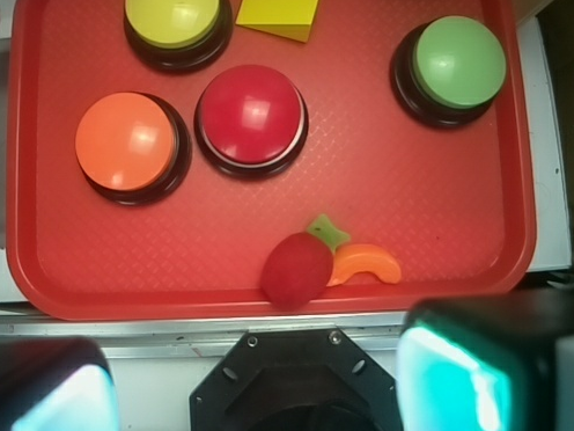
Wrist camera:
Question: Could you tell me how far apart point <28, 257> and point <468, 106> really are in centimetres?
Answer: 34.9

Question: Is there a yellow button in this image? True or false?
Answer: True

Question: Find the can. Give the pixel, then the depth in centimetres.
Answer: No can in this image

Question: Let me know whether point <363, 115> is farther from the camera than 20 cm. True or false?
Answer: True

